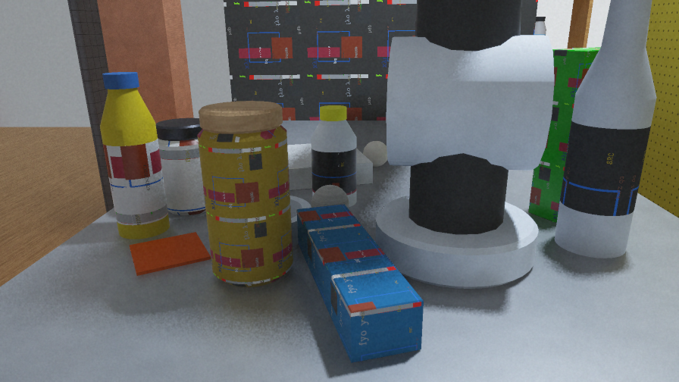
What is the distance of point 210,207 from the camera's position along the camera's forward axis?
361 millimetres

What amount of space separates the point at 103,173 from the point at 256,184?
249.5 cm

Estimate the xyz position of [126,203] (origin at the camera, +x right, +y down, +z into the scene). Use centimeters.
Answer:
(-20.6, 1.2, 45.7)

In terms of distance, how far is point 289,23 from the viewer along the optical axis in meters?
1.007

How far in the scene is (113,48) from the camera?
2.034 meters

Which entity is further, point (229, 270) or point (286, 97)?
point (286, 97)

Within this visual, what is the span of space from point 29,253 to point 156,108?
94.5 cm

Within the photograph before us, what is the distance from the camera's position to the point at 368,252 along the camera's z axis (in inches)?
13.85

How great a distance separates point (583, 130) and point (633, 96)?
4.4cm

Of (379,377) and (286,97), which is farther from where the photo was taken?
(286,97)

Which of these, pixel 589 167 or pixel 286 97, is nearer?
pixel 589 167

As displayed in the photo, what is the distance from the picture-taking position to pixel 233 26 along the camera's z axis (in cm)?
101.6

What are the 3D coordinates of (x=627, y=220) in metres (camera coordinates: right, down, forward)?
(0.249, 0.026, 0.410)

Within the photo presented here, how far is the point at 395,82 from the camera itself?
0.348 m

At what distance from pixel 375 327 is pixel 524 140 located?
17.3 cm

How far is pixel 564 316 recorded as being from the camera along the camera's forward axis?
0.335 m

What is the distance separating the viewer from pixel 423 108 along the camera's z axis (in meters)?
0.346
